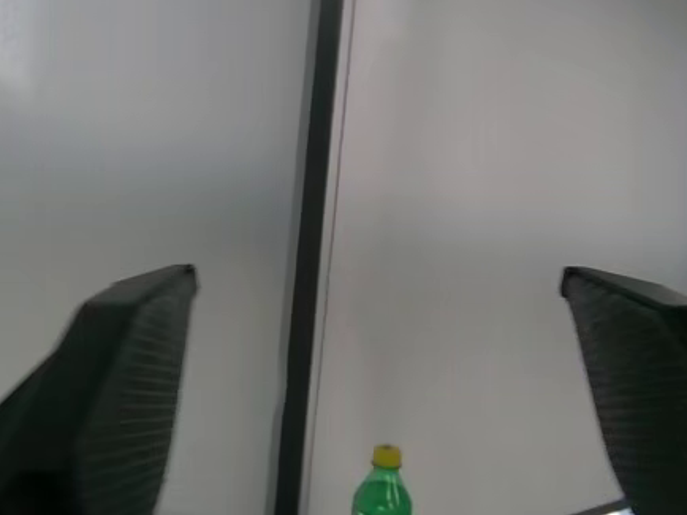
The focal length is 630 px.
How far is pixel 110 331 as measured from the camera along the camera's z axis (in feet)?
0.240

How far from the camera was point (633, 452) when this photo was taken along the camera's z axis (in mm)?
85

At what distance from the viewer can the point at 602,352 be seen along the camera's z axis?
0.311 feet

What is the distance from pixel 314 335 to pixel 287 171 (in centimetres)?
23.1

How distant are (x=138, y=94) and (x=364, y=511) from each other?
0.516m

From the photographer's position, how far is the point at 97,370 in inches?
2.67

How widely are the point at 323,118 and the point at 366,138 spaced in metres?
0.081

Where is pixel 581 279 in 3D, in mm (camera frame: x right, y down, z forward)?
(38, 4, 102)

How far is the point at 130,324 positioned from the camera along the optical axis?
75mm

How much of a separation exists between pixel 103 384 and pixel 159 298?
0.021m

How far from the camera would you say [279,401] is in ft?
2.890

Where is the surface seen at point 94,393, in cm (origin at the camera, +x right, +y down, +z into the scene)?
(-2.6, 1.4, 6.5)

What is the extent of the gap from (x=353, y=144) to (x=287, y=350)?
0.308 metres

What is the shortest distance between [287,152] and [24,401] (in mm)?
789

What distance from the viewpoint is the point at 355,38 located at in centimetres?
89.0

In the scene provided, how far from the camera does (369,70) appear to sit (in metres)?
0.912

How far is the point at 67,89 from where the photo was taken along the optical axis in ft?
2.146

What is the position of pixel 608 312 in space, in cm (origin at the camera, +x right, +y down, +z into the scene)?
(3.8, 0.8, 9.3)
